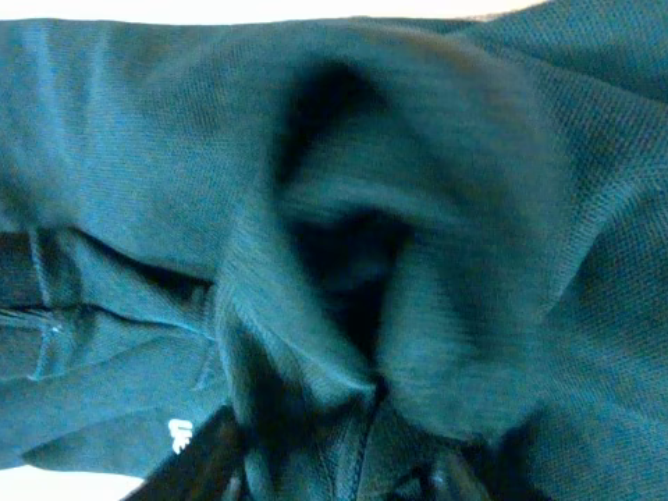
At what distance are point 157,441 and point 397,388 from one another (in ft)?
0.402

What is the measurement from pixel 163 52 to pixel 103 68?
16 mm

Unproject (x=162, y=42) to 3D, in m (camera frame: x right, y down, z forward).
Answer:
(-0.045, -0.054, 0.117)

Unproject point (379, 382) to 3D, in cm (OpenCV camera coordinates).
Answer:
(0.9, 2.6, 8.9)

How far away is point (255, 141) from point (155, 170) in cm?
3.1

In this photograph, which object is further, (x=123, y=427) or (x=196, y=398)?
(x=123, y=427)

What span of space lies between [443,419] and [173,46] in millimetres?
109

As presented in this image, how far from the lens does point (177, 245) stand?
0.120m

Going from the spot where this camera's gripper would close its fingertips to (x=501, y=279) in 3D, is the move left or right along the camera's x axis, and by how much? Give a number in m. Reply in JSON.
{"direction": "right", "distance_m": 0.030}

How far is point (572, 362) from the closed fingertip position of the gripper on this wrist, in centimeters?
5.2

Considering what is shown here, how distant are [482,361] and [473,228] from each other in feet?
0.082

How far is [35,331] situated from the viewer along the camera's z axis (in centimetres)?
13.1

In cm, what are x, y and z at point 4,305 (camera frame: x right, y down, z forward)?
(-9.3, 1.6, 12.9)

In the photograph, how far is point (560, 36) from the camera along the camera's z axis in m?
0.093

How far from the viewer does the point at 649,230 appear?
9.2cm

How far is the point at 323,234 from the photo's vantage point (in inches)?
3.76

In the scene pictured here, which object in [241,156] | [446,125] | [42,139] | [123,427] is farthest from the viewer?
[123,427]

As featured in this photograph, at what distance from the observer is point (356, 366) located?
8.9cm

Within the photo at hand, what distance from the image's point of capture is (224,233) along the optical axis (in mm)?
115

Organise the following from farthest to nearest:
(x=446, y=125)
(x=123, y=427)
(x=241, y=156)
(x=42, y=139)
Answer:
1. (x=123, y=427)
2. (x=42, y=139)
3. (x=241, y=156)
4. (x=446, y=125)

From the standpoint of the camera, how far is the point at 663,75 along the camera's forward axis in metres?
0.094

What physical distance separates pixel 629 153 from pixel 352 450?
79 mm

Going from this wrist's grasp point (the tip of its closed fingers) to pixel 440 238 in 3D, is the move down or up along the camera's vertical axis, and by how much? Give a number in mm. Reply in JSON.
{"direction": "up", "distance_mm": 37}

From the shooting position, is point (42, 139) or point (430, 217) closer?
point (430, 217)

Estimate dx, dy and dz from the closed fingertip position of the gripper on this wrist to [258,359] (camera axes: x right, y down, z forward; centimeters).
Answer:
(-1.8, -1.1, 0.1)

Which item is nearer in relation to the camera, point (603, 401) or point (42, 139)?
point (603, 401)

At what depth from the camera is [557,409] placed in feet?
0.331
